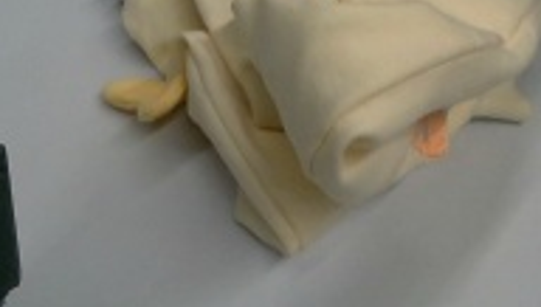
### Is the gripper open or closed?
Can't tell; only a dark edge shows at the left

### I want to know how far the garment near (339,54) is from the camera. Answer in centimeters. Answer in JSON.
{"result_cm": 15.6}

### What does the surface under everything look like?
A plain, smooth grey surface

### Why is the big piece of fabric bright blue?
It isn't blue; it's cream-coloured

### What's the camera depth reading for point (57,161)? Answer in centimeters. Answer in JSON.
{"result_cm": 22.1}

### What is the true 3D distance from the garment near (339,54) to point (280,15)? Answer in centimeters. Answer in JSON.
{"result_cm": 2.4}

